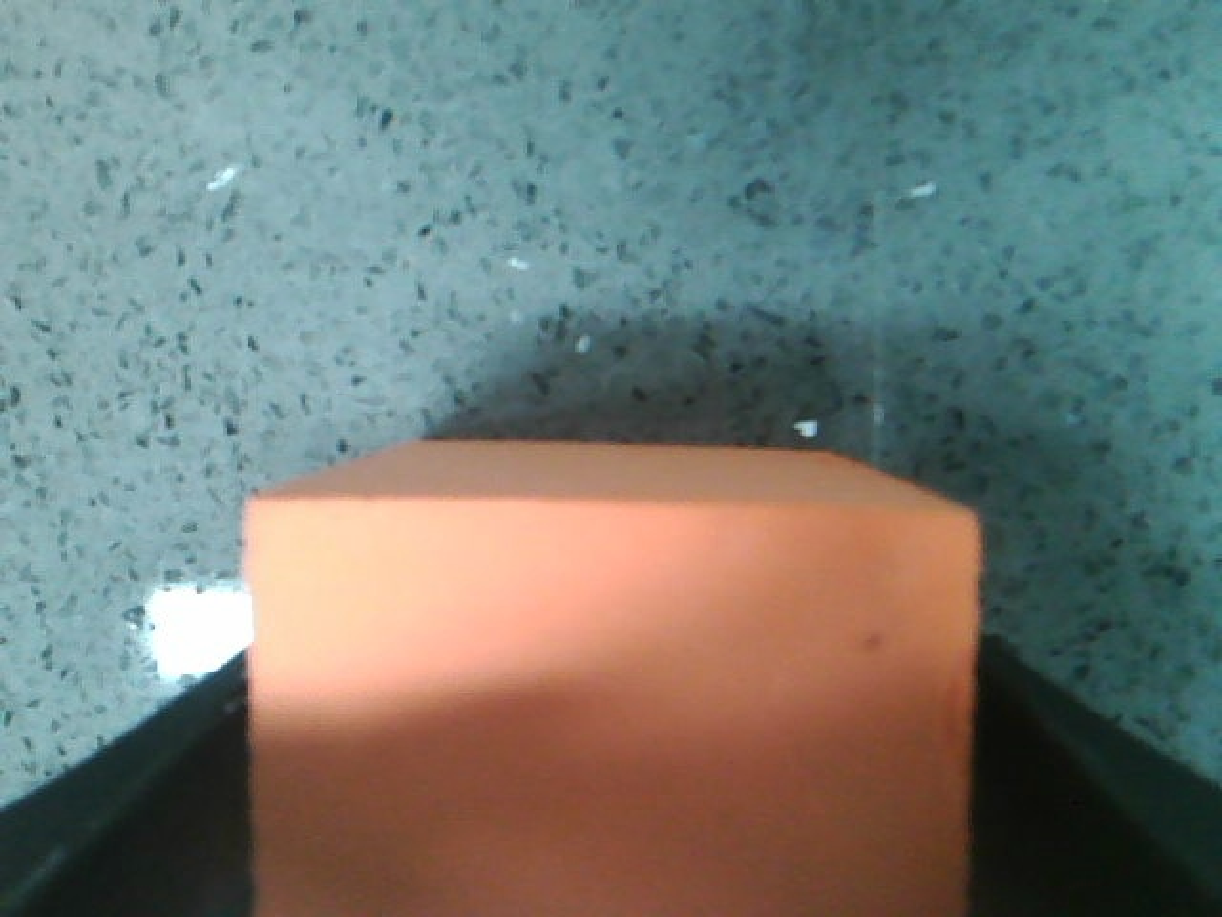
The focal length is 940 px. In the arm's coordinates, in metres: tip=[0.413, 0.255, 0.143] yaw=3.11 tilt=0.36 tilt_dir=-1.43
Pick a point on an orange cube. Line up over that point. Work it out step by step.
Orange cube: at (611, 631)
Where the gripper would land: (629, 694)
Gap right in the picture: about 0.001 m
Gap up in the picture: about 0.016 m
Picture right, in the arm's axes = (cos(yaw), sin(yaw)) = (cos(3.11), sin(3.11)) = (-1.000, 0.032)
Picture up, in the arm's axes = (-sin(yaw), cos(yaw)) = (-0.032, -1.000)
Move = gap right * picture right + gap up * picture up = 0.001 * (-1.000, 0.032) + 0.016 * (-0.032, -1.000) = (-0.002, -0.016) m
Target = tip + move = (0.413, 0.255) + (-0.002, -0.016) = (0.411, 0.239) m
Distance to move = sqrt((-0.002)^2 + (-0.016)^2) = 0.016 m
Lined up to begin with (within 0.02 m)? 0.016 < 0.02, so yes
